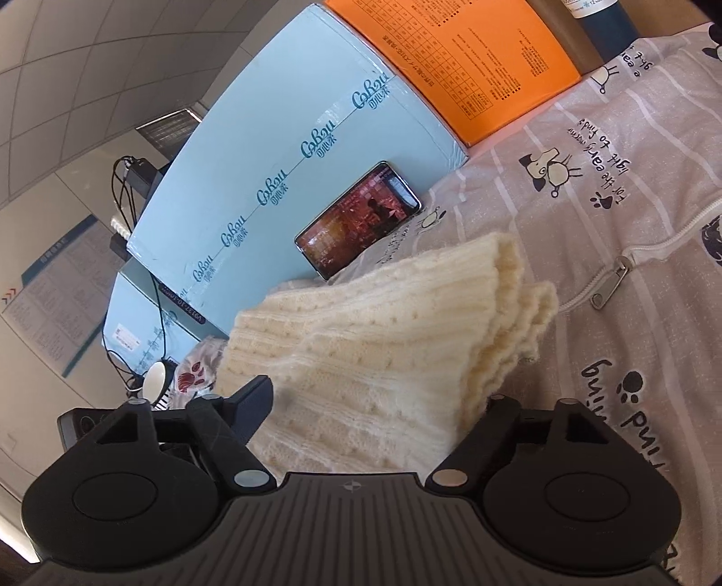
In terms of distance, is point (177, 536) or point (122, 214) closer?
point (177, 536)

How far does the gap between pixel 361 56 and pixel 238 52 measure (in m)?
4.126

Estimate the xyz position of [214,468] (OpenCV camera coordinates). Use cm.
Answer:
(-2.8, 3.5, 6.0)

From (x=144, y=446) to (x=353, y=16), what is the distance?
0.469 m

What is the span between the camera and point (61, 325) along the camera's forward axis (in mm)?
1678

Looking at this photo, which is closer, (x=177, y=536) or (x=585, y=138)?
(x=177, y=536)

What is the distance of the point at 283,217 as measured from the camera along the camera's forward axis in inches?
16.78

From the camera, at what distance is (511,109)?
343 millimetres

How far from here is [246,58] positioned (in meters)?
3.140

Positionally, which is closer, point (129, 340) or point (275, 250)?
point (275, 250)

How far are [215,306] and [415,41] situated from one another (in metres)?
0.487

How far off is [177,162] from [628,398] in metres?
0.505

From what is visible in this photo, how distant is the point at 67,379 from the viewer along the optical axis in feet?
5.170

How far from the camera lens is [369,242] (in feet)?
1.326

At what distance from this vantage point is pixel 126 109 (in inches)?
91.34

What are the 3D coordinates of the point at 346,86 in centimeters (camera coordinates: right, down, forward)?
(-0.4, -24.6, 33.3)

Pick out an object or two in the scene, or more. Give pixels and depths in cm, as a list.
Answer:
- zipper (609,280): 11.8 cm

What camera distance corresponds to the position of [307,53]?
312 millimetres
